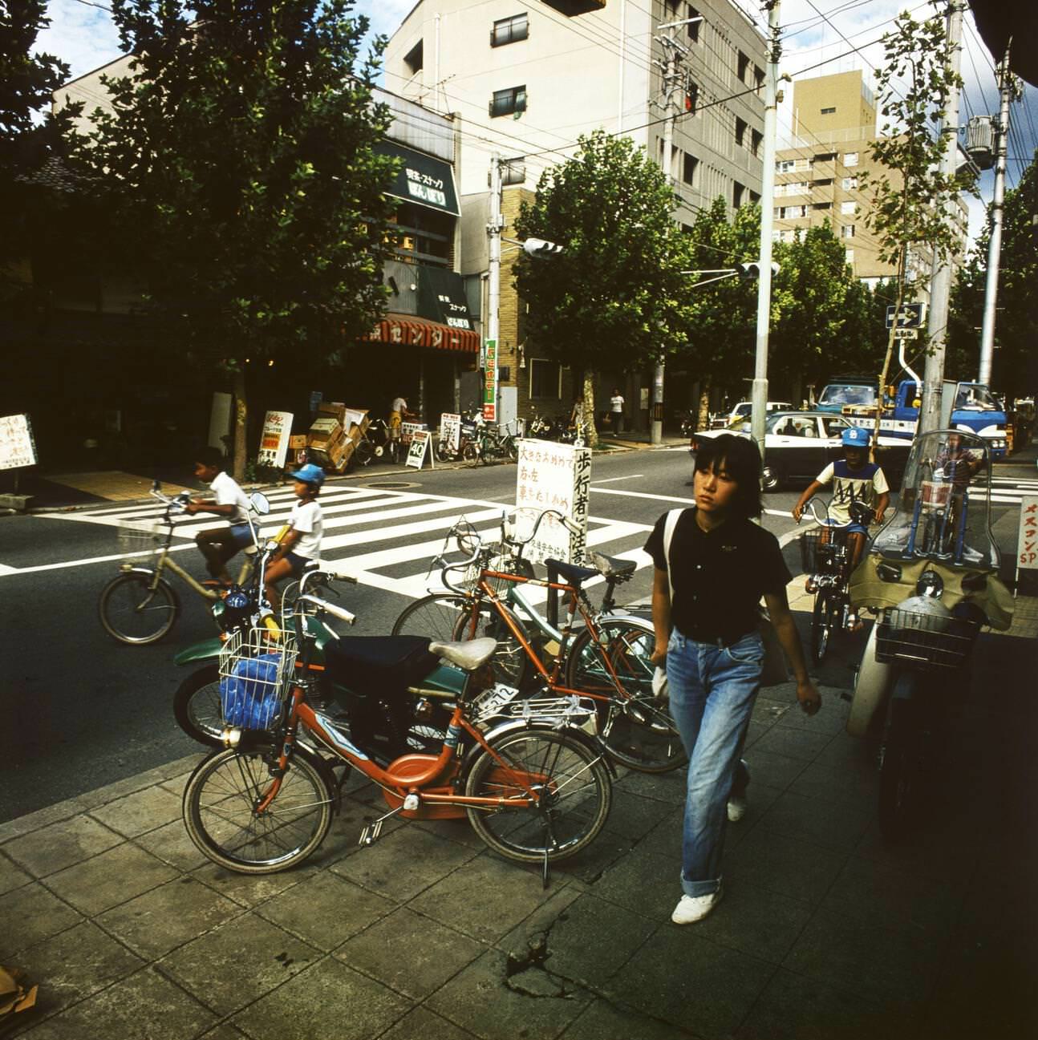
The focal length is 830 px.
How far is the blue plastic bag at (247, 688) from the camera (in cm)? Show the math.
Endpoints: (251, 657), (251, 731)
True span ≈ 31.0 cm
Span in pixels = 731 - 657 = 74 px
Depth = focal length * true span / span in pixels = 830 * 31.0 / 74 = 347.7 cm
